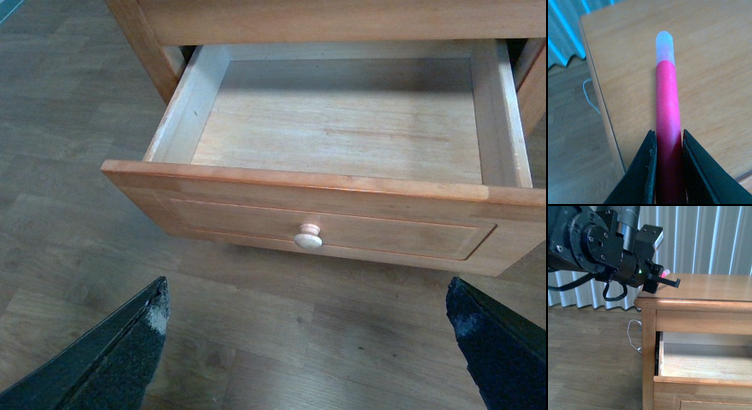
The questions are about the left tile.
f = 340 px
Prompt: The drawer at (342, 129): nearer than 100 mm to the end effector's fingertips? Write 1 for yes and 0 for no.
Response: 0

